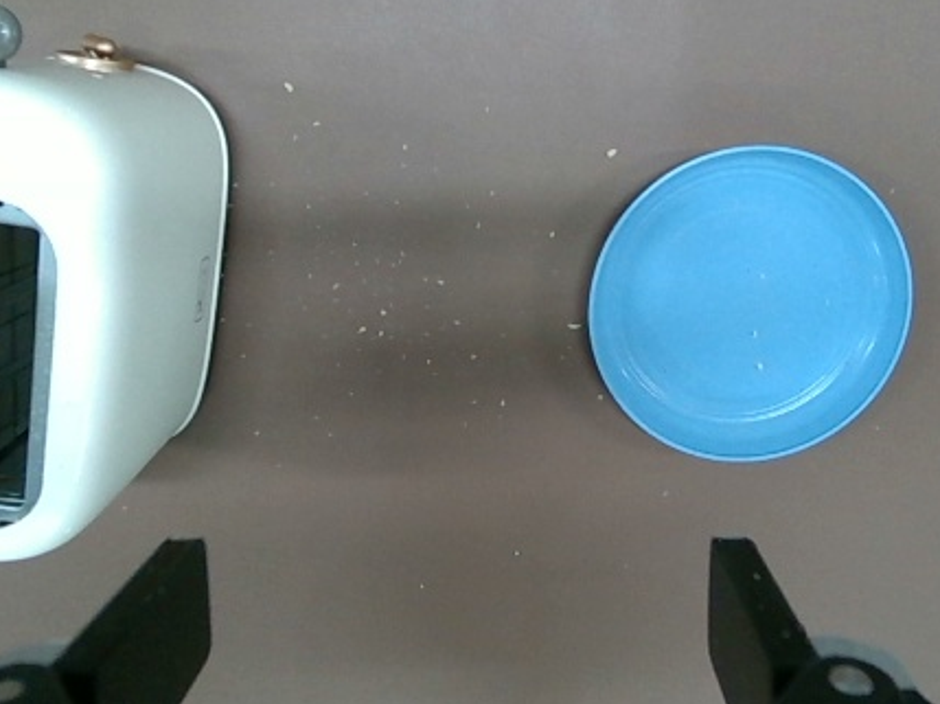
Edge to edge, the blue plate spans 199 millimeters.
The distance separating the toaster @ (66, 172) and the blue plate @ (754, 279) is roughly 386 millimeters.
The blue plate lies at roughly 533 millimeters from the camera.
